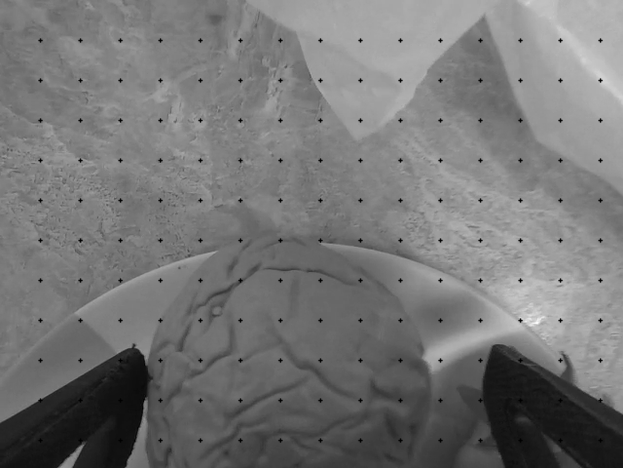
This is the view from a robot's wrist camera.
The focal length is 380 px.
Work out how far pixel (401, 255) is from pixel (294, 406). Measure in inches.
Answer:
3.3 inches
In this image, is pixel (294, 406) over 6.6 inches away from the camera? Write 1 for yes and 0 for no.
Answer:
0
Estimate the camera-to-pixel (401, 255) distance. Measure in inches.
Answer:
5.5 inches
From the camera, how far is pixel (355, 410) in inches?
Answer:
2.7 inches
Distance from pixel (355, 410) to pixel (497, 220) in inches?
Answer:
4.0 inches
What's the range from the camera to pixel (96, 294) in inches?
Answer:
5.2 inches
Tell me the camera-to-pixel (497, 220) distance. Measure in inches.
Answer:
5.5 inches
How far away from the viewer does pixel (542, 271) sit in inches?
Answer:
5.6 inches
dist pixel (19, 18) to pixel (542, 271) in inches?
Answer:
8.1 inches
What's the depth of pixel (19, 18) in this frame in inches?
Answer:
5.1 inches
